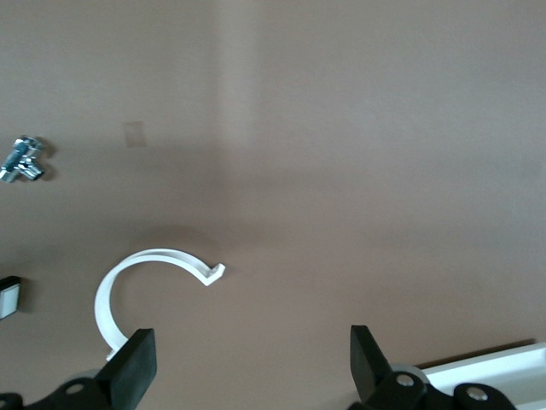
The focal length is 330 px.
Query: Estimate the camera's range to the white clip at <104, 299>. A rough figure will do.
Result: 42 cm
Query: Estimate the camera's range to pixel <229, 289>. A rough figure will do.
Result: 44 cm
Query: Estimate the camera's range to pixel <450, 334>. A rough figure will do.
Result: 47 cm
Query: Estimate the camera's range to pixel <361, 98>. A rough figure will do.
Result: 38 cm
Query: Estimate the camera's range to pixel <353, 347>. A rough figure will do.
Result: 14 cm
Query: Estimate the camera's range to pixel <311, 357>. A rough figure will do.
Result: 47 cm
